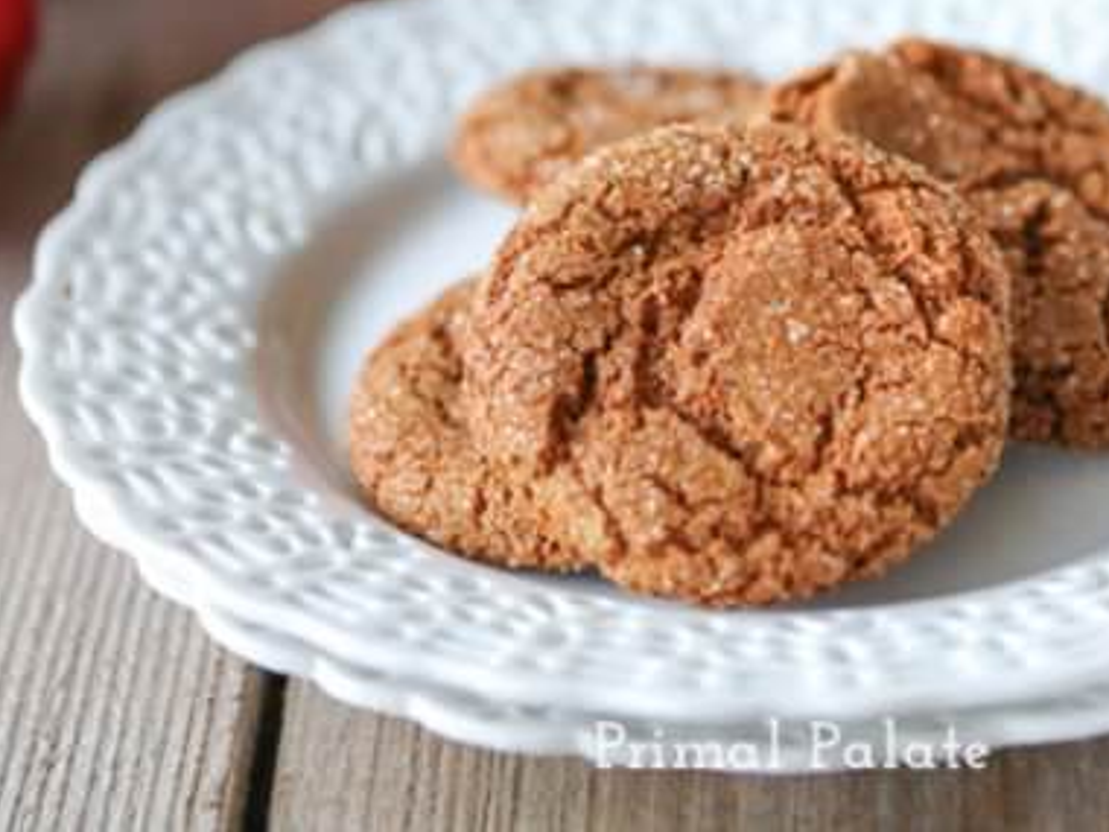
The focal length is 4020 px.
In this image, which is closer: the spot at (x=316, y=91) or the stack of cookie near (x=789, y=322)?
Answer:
The stack of cookie near (x=789, y=322)
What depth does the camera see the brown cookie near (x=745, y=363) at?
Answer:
538 millimeters
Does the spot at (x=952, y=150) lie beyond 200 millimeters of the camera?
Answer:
Yes
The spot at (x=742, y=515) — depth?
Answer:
532 millimeters
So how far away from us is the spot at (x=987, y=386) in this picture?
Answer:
539 millimeters
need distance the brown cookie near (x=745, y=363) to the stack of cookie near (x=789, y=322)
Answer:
8 millimeters
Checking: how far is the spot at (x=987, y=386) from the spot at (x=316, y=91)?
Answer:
166 millimeters
